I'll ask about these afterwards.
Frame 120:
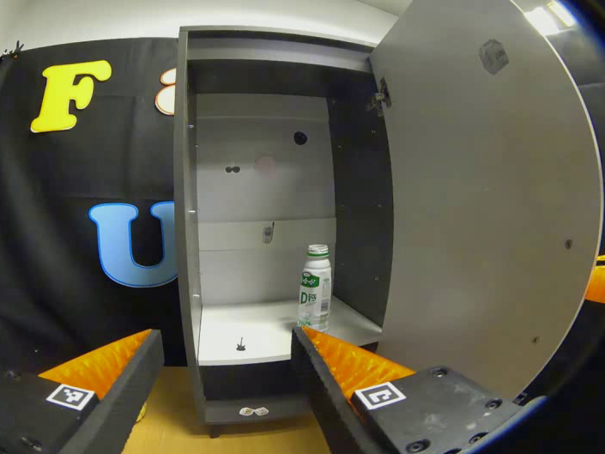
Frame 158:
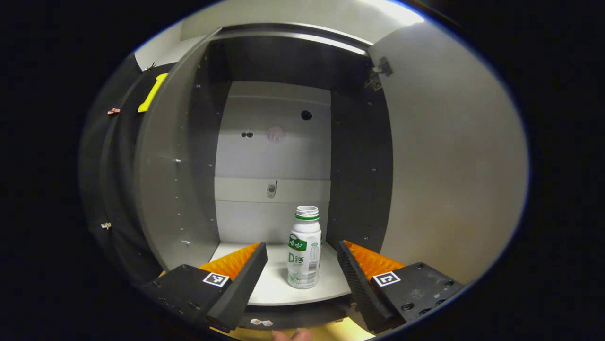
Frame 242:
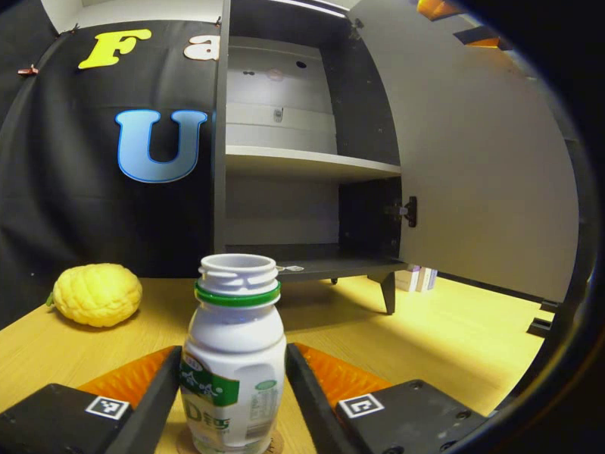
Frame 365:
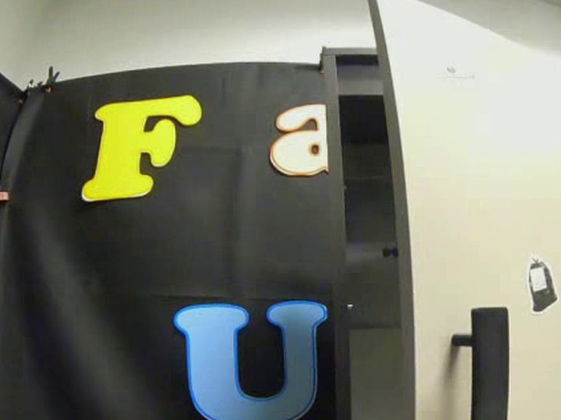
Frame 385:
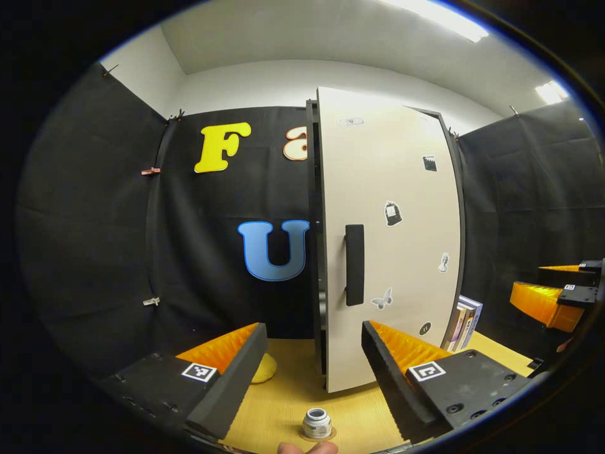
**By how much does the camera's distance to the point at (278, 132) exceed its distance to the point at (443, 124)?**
Roughly 53.3 centimeters.

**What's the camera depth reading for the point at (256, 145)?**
Roughly 90.6 centimeters.

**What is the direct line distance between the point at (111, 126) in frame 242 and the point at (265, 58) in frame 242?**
Roughly 56.6 centimeters.

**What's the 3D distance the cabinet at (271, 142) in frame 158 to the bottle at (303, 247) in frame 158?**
Roughly 33.1 centimeters.

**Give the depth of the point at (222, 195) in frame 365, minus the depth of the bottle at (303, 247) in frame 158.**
72.4 centimeters.

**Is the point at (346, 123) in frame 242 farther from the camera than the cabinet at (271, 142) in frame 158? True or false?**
True.

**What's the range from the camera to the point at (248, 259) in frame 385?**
Roughly 86.4 centimeters.

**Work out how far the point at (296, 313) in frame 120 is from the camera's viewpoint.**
Roughly 61.8 centimeters.

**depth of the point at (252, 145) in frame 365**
Roughly 100.6 centimeters.

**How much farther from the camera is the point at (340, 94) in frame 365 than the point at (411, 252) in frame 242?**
9.6 centimeters.

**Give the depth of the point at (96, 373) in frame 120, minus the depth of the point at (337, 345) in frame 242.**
-28.2 centimeters.

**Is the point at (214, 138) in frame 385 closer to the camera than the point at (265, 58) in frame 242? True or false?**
False.

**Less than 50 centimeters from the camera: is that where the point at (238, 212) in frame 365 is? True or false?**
False.

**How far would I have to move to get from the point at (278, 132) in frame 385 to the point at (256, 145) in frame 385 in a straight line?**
Roughly 14.0 centimeters.

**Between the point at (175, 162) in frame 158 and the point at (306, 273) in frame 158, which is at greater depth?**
The point at (306, 273) in frame 158.

